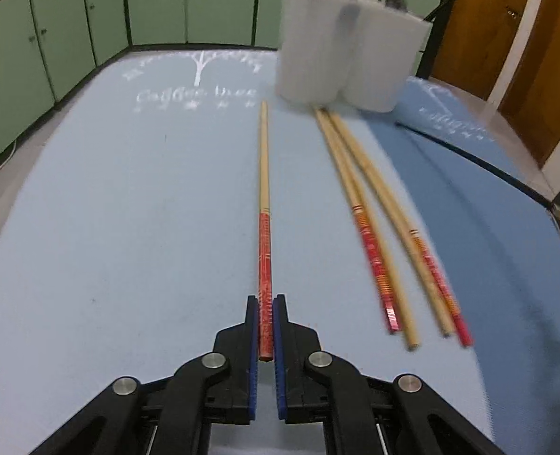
In this image, the depth of the spot at <471, 227> is roughly 0.210 m.
Seen from the camera, the spot at <116, 24> lies at a depth of 1.366 m.
In this photo, of the spot at <272, 258> and the spot at <263, 409>, the more distant one is the spot at <272, 258>.
Between the spot at <187, 276> and the spot at <424, 237>, the nearer to the camera turns out to be the spot at <187, 276>.
